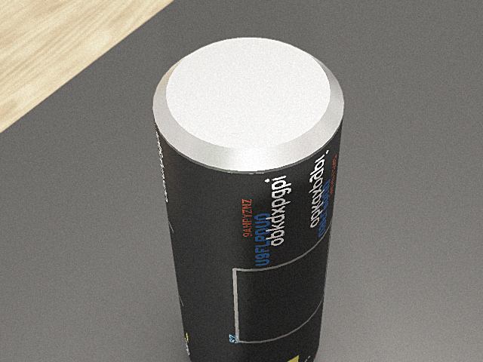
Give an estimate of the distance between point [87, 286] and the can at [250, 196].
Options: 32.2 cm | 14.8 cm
14.8 cm
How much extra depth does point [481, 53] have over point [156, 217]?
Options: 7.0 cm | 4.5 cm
7.0 cm
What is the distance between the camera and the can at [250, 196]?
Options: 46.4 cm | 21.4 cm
21.4 cm
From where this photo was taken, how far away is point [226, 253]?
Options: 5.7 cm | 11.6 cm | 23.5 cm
23.5 cm
